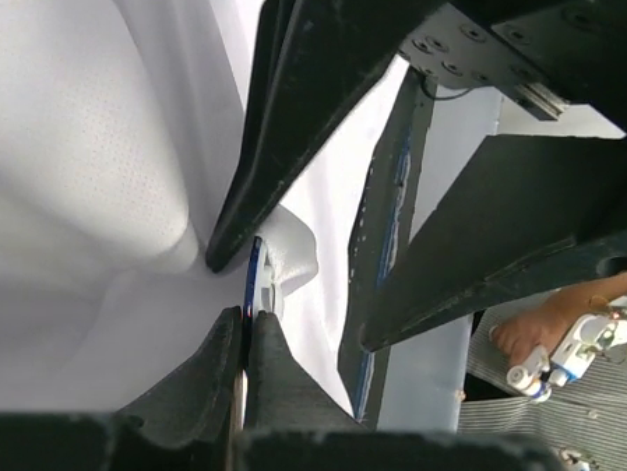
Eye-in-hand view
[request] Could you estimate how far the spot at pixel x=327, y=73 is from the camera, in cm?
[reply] Looks like 10.0 centimetres.
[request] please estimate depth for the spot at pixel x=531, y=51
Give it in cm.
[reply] Estimated at 11.6 centimetres.
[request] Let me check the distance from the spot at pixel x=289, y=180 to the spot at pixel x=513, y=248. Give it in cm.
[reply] Roughly 5.6 centimetres.
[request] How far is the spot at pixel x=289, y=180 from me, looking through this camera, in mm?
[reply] The spot at pixel x=289, y=180 sits about 125 millimetres away.
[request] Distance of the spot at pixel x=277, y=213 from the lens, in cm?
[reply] The depth is 15.7 centimetres.
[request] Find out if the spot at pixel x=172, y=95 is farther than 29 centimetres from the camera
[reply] No
